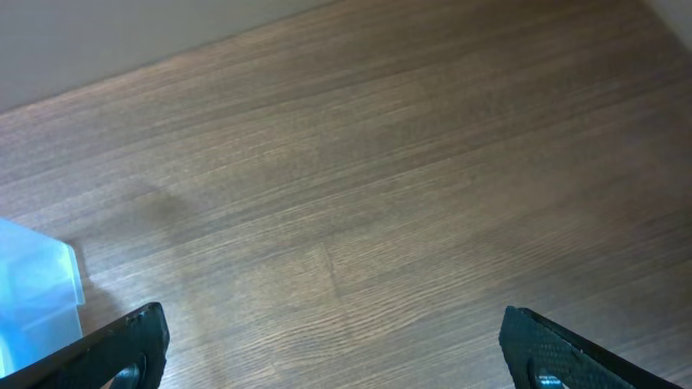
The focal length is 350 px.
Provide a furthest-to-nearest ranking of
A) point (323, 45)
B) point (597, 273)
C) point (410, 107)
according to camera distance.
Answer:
point (323, 45), point (410, 107), point (597, 273)

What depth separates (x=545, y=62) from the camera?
1.362ft

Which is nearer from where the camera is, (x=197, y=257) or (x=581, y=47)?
(x=197, y=257)

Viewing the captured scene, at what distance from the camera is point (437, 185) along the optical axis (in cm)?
36.6

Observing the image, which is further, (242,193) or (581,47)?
(581,47)

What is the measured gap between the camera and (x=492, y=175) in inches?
14.47

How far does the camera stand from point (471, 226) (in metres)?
0.350

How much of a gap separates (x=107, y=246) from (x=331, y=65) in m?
0.315

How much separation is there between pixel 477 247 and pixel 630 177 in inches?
7.24

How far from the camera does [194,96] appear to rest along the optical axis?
0.412m

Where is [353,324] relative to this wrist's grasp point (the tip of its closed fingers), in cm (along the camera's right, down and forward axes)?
(1.0, 8.6, 22.7)

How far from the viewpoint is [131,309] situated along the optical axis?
0.332m

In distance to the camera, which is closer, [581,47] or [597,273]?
[597,273]

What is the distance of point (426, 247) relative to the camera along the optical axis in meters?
0.344

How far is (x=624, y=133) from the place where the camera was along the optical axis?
38.0 cm

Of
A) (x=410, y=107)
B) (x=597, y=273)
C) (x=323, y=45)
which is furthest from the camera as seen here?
(x=323, y=45)

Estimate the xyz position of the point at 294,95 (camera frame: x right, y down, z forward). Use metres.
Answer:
(-0.056, -0.114, 0.408)

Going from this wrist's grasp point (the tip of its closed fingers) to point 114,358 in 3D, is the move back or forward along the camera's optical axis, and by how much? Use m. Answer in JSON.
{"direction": "back", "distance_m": 0.023}

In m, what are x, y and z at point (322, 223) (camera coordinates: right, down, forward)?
(-0.020, 0.030, 0.355)

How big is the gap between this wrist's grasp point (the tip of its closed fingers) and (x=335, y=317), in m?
0.244

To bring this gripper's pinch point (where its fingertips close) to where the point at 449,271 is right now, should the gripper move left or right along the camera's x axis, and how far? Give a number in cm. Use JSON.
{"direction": "right", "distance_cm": 10.2}

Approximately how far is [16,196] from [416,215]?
42.8 centimetres

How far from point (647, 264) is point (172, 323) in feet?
1.490

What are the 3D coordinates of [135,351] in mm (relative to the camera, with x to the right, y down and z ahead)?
(-47, 36, 79)

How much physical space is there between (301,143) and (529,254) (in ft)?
0.848

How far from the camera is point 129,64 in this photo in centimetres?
42.4

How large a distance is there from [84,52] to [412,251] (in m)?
0.418
